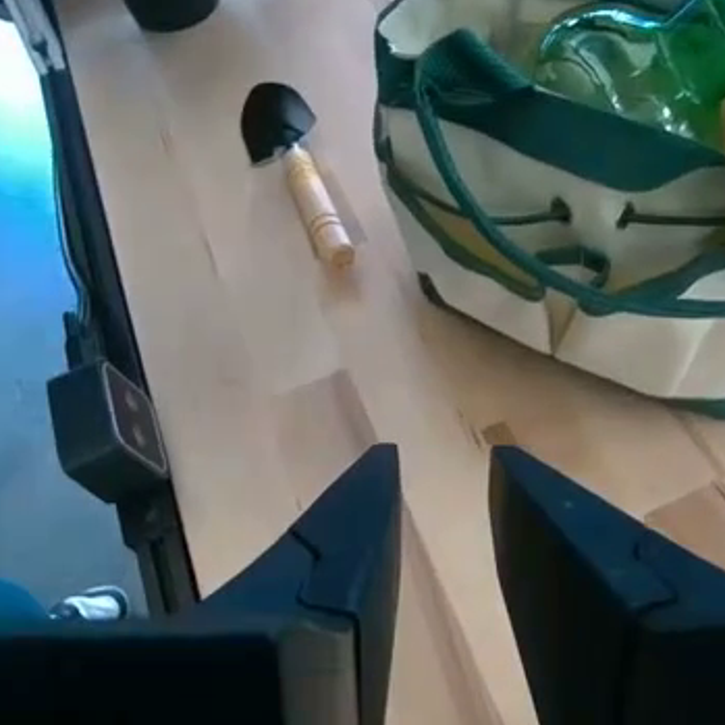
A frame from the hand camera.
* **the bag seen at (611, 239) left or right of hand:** right
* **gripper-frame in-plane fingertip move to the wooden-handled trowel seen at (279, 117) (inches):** left 3 / up 2
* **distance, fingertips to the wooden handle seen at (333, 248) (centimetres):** 25
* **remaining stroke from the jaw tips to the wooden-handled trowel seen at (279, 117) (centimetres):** 34
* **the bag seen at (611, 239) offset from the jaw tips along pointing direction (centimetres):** 12
